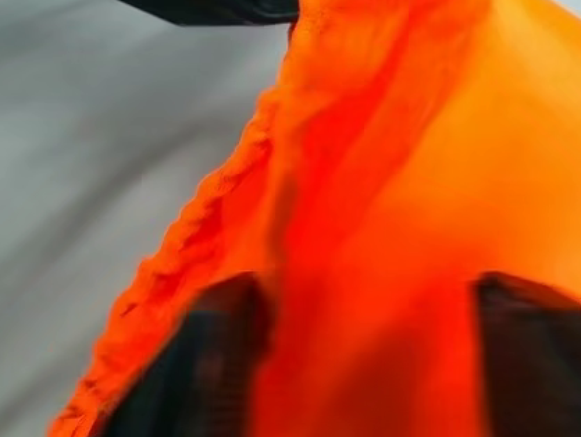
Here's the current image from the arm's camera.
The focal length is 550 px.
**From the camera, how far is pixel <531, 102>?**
Roughly 10.6 cm.

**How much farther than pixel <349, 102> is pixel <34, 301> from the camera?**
Roughly 7.8 cm.

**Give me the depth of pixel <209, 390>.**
Roughly 6.9 cm.

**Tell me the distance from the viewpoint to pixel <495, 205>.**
Roughly 10.6 cm.

